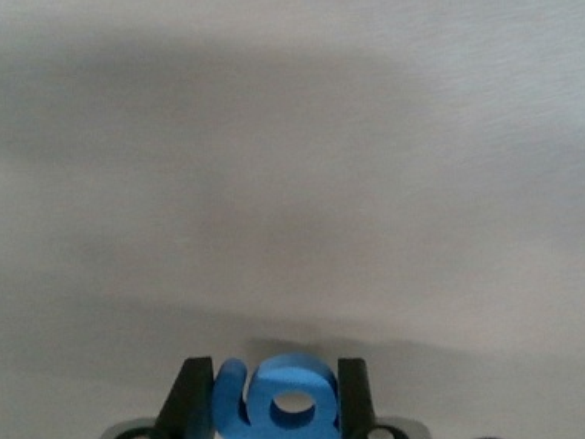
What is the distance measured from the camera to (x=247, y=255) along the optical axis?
0.559ft

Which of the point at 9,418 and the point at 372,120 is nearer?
the point at 372,120

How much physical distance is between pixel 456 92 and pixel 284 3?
52 mm

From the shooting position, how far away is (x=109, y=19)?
0.156 meters

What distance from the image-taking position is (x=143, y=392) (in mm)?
182

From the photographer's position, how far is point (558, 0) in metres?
0.149

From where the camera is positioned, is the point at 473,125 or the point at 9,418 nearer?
the point at 473,125

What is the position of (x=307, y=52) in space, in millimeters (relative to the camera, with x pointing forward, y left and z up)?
(156, -4, 45)

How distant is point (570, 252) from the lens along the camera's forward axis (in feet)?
0.542

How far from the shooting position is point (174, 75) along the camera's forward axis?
15.9 cm

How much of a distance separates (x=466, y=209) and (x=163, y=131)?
8.6 cm

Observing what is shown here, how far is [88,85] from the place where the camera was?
0.161 m

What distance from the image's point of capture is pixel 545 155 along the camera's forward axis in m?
0.159

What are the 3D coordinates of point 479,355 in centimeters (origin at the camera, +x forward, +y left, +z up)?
(17.4, -5.4, -3.9)

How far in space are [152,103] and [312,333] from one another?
79 mm

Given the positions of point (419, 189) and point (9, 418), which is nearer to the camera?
point (419, 189)

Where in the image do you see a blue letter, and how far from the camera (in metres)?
(275, 407), 0.159 metres

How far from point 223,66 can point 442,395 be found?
0.114 meters
